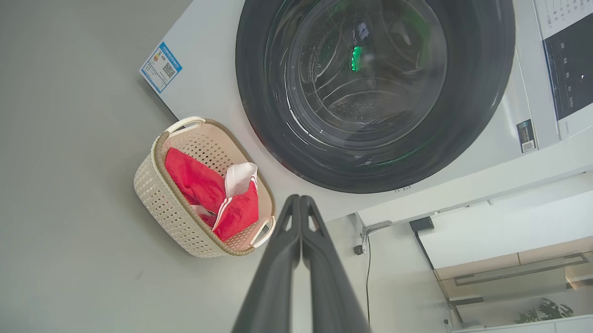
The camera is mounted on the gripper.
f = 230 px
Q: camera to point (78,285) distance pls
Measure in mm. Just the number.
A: 320
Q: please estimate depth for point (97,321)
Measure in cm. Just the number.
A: 32.8
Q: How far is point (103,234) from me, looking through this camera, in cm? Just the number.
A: 36.7
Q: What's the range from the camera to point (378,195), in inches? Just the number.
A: 19.1
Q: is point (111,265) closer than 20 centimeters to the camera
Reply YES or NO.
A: NO
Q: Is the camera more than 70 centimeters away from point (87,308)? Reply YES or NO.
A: NO
